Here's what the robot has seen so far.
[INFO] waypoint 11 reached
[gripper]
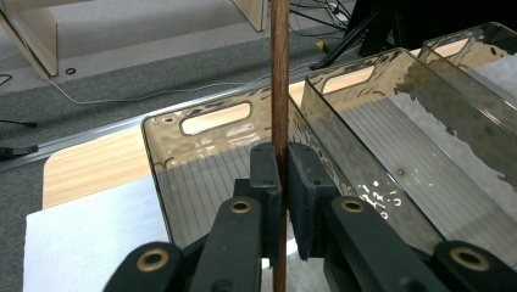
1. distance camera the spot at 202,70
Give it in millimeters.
1450 millimetres
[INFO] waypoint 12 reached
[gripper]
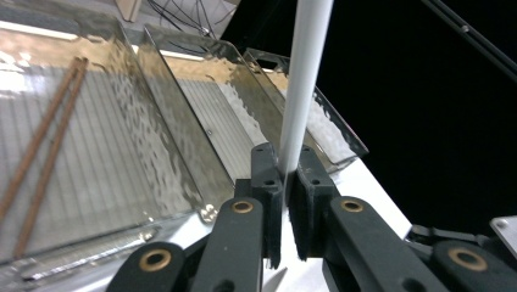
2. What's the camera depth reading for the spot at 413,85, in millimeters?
1017 millimetres
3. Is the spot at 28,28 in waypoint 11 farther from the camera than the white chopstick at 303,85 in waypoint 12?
Yes
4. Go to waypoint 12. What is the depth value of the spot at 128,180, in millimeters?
276 millimetres
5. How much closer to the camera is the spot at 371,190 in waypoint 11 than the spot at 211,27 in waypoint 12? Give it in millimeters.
1726 millimetres
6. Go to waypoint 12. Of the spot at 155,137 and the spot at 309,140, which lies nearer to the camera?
The spot at 155,137
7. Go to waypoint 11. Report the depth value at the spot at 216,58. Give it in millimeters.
1517 millimetres
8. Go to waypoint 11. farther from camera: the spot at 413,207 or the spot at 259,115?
The spot at 259,115
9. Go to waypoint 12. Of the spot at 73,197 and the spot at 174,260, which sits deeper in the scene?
The spot at 73,197
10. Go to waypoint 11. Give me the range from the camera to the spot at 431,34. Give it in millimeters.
1139 millimetres
